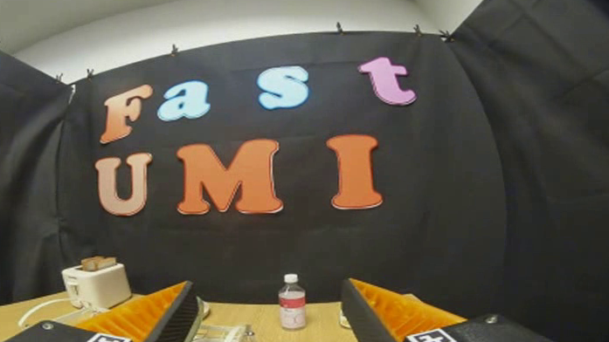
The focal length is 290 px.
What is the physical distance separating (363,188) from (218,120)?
0.534 m

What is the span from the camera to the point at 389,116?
91.2cm

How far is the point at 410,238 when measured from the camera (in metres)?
0.834

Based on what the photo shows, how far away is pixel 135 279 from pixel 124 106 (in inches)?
30.62

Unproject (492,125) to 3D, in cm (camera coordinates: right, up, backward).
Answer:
(68.5, 19.6, -85.9)

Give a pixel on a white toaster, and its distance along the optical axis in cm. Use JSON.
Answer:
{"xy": [96, 283], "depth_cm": 54.5}

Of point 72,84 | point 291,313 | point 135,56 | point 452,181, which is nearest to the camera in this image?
point 291,313

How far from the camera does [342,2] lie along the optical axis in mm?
1498

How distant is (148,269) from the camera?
817 mm

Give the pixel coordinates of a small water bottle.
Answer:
(293, 302)

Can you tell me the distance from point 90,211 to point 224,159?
2.026ft

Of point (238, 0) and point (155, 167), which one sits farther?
point (238, 0)

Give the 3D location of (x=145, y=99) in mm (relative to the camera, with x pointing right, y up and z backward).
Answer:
(-602, 329, -954)

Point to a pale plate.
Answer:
[193, 331]

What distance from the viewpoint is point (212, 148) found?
897 mm

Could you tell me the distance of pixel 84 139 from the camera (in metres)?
0.943

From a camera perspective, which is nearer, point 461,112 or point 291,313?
point 291,313

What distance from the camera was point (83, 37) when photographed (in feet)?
4.295

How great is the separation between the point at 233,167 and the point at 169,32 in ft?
3.779

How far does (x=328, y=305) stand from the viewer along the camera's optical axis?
74.3cm
